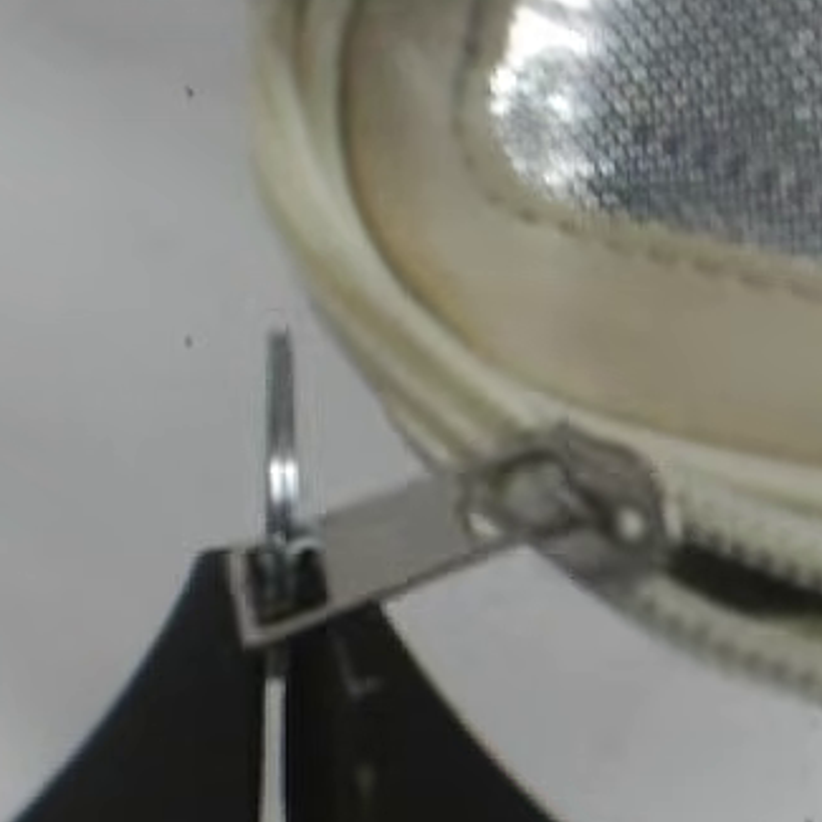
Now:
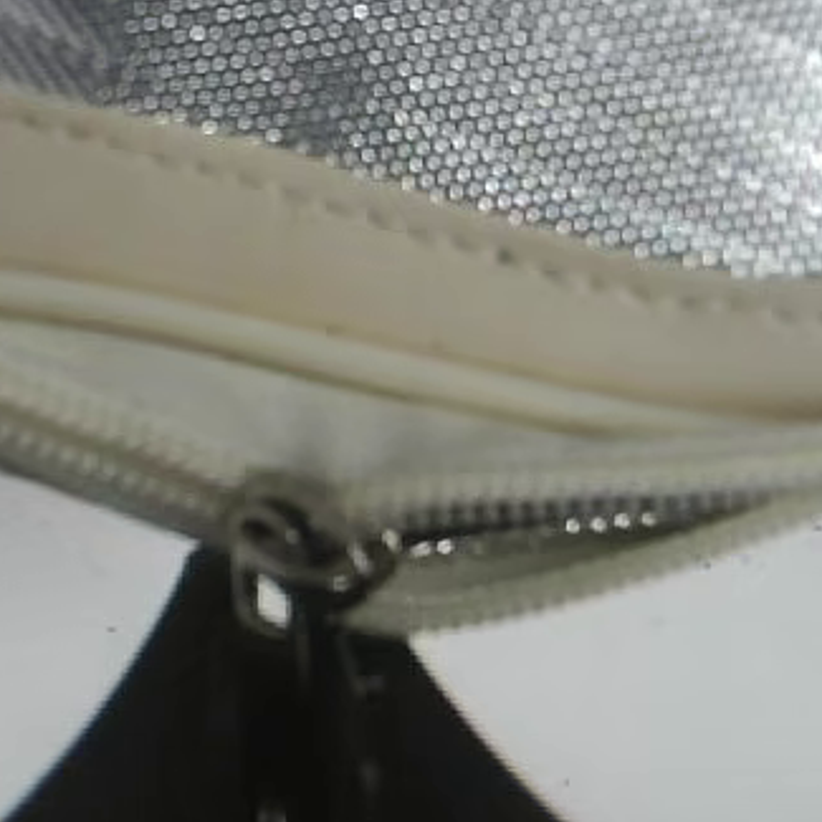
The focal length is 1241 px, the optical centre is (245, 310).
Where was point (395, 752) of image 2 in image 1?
on the gripper
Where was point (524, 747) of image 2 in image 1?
out of view
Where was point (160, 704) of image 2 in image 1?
on the gripper
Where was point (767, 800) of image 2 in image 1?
out of view
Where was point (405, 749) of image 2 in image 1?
on the gripper
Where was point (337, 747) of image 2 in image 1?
on the gripper
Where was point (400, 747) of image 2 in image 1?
on the gripper
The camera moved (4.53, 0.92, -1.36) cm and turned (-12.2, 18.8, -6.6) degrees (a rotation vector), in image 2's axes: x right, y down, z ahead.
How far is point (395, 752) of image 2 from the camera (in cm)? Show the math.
In image 1: it moves with the camera, so can't triangulate
Depth ≈ 8.2 cm
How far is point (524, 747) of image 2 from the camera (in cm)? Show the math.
In image 1: out of view, so can't triangulate
Depth ≈ 25.8 cm
